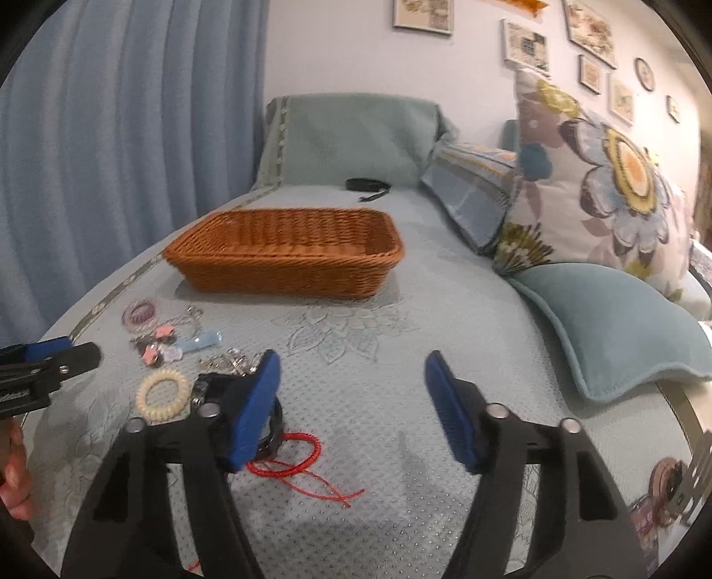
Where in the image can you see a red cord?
(294, 459)

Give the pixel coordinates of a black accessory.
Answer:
(272, 428)

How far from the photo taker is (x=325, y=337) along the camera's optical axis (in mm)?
262

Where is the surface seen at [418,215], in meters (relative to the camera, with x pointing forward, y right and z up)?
(0.716, 0.172, 0.201)

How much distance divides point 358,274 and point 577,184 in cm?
36.9

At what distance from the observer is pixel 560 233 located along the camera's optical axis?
332 mm

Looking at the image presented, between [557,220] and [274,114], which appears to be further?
[274,114]

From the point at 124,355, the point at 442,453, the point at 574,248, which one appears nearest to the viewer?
the point at 442,453

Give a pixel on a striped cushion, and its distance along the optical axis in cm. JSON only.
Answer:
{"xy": [472, 192], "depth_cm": 59.7}

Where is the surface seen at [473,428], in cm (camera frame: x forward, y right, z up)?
(6.8, 3.5, -4.1)

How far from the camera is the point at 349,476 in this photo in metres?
0.14

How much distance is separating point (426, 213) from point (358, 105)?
677 mm

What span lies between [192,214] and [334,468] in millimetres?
890

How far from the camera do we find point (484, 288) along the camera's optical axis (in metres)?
0.38

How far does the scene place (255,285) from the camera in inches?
11.91

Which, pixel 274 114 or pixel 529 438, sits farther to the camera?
pixel 274 114

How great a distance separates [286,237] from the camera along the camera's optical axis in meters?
0.43

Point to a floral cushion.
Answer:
(610, 187)

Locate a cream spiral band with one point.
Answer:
[163, 394]

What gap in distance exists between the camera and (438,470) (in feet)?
0.49

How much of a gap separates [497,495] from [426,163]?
1211mm

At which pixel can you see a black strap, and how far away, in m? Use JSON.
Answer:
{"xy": [367, 185], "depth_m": 1.028}

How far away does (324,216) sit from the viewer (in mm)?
423
